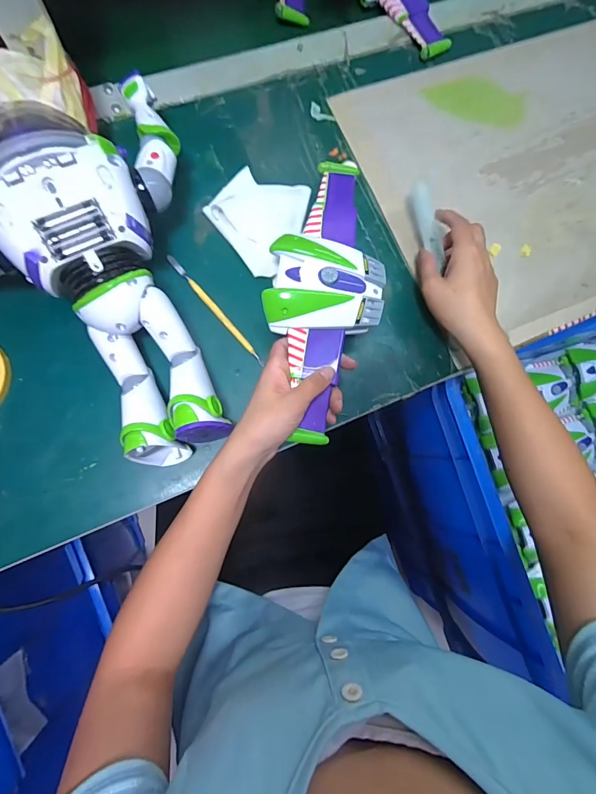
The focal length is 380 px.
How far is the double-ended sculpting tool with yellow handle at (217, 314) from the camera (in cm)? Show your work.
Edges: (167, 255), (261, 362)
Actual size: about 14.6 cm
Apparent size = sqrt((261 - 167)^2 + (362 - 255)^2) = 142 px
Depth = focal length * actual size / apparent size = 380 * 14.6 / 142 = 39.1 cm
